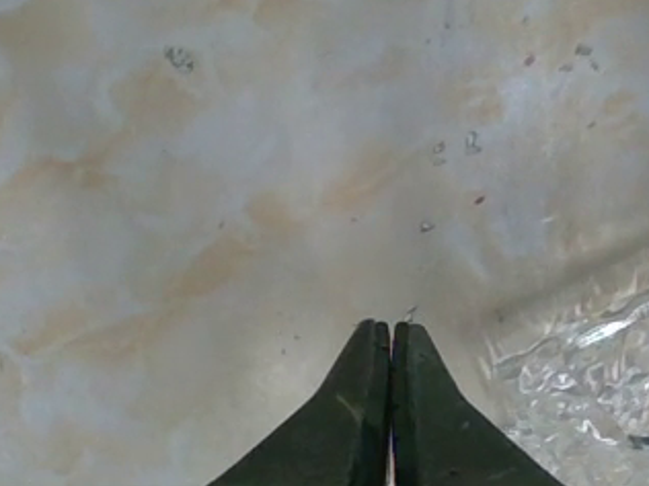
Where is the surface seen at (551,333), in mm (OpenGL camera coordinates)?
(49, -19, -187)

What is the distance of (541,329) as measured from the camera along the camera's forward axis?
187mm

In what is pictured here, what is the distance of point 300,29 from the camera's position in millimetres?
165

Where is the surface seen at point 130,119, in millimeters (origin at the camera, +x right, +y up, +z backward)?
(-35, 23, -166)

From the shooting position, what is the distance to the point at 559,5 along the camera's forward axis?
16.8 centimetres

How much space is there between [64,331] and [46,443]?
0.080 ft

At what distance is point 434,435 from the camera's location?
0.311 ft

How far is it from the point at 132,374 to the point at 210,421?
1.9 cm

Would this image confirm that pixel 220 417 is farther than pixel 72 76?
Yes

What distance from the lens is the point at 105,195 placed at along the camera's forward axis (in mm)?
169

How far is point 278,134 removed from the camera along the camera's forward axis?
0.556 ft

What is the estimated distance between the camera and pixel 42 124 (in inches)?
6.49

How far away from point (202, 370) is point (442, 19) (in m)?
0.084

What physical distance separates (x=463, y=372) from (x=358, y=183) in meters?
0.047

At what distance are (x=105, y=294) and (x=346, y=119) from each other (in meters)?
0.057

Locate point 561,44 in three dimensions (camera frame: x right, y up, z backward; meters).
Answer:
(0.047, 0.039, -0.170)

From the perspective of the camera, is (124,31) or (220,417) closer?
(124,31)

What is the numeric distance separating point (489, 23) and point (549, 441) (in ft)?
0.302

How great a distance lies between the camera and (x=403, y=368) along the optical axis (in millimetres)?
120

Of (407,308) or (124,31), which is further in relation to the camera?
(407,308)

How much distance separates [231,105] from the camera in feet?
0.549
